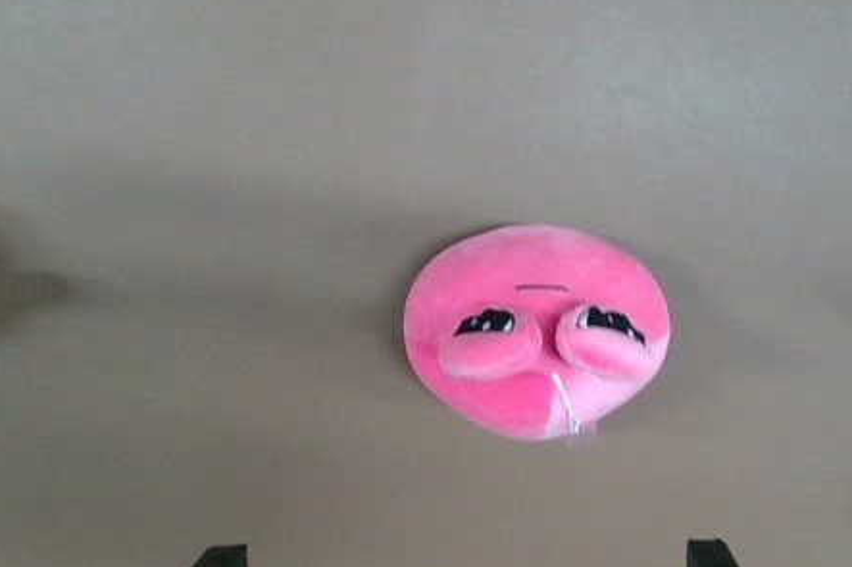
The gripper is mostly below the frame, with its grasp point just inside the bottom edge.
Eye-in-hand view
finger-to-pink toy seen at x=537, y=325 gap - 28.3 cm.
